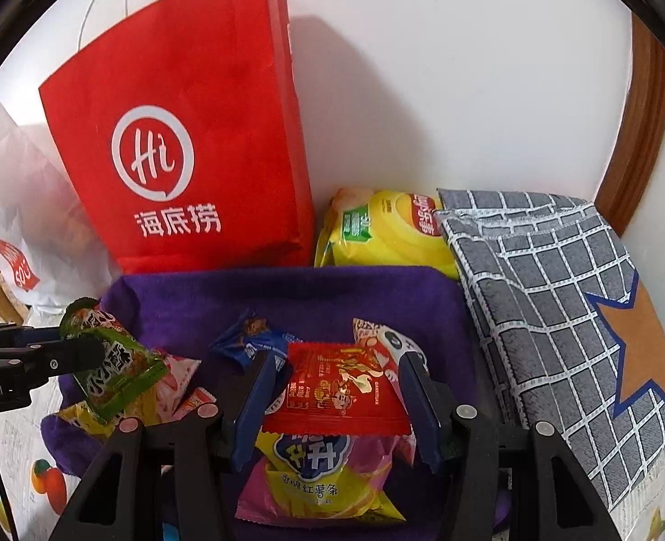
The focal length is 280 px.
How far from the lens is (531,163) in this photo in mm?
276

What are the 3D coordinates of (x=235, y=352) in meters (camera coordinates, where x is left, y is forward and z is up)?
(0.076, 0.202, -0.063)

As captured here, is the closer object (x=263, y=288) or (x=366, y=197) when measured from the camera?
(x=263, y=288)

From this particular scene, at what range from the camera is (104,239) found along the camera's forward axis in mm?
228

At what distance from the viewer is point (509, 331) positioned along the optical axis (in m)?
0.154

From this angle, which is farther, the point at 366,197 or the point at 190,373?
the point at 366,197

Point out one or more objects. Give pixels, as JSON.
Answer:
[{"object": "red packet", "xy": [337, 386]}]

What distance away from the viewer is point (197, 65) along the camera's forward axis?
0.122m

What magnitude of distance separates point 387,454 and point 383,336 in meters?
0.075

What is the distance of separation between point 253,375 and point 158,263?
22.3 cm

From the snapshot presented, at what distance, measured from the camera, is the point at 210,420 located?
0.066m

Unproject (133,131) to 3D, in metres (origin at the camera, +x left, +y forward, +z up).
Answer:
(0.150, 0.151, 0.107)

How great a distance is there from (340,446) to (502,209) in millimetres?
269

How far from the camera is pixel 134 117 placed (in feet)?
0.469

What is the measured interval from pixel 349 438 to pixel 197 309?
0.197 metres

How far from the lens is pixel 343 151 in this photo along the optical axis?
0.286 metres

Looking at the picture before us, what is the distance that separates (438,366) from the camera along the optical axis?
6.85 inches

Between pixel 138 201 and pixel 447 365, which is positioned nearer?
pixel 447 365
